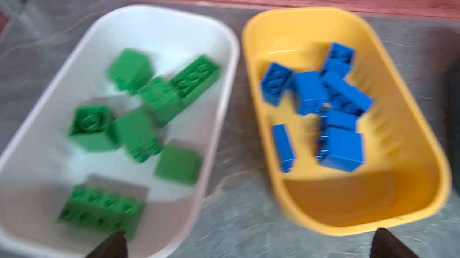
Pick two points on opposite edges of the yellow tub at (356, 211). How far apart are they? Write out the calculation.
Physical span ≈ 16.3 cm
Opposite edges: (260, 134), (414, 100)
Span in pixels = sqrt((414 - 260)^2 + (134 - 100)^2) = 158 px
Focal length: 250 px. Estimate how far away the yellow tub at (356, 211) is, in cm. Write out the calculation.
Distance from the camera = focal length * physical span / span in pixels = 250 * 16.3 / 158 = 25.8 cm
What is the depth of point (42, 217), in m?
0.217
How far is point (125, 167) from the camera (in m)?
0.263
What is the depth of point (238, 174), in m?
0.272
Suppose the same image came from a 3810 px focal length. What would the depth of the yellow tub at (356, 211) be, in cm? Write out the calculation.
Distance from the camera = focal length * physical span / span in pixels = 3810 * 16.3 / 158 = 393.1 cm
